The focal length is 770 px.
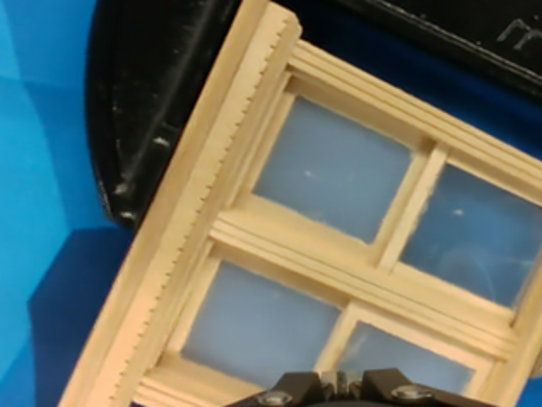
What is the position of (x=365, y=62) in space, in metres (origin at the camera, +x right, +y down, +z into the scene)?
(0.034, -0.051, 0.274)

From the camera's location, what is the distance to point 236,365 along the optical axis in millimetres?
289

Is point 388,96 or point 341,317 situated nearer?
point 388,96

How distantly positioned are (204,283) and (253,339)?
28mm

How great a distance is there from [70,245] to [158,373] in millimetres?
55

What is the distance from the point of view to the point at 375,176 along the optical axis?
0.913 ft

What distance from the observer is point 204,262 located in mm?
278

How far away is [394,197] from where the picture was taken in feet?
0.92

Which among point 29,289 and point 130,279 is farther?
point 29,289

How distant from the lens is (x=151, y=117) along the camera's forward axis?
258mm

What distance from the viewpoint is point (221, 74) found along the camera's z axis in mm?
250

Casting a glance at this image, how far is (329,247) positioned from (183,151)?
6.3cm

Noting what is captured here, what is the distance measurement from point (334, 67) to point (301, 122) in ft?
0.08

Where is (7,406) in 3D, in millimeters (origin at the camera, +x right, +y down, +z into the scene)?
(-94, 73, 292)

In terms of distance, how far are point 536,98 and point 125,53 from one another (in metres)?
0.14

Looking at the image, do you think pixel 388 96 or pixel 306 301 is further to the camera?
pixel 306 301

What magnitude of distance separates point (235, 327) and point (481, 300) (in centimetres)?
9.2

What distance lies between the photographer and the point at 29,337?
0.29 metres

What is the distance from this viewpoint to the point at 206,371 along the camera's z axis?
288mm

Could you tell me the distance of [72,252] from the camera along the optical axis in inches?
11.14

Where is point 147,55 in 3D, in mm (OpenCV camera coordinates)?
(-40, -48, 257)
